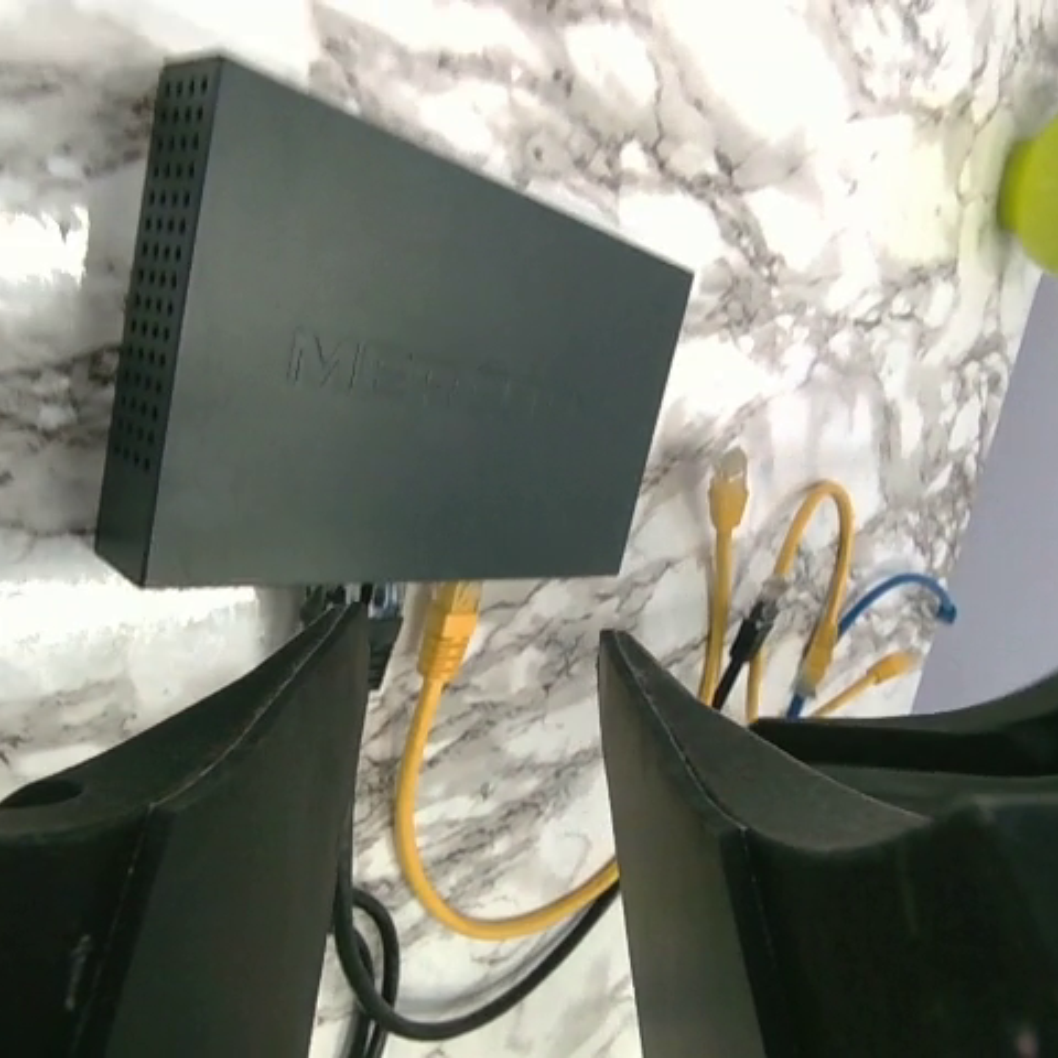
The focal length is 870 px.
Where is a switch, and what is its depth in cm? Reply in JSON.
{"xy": [391, 375], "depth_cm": 19.4}
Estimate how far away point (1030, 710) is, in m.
0.256
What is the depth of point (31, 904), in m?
0.047
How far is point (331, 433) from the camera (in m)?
0.187
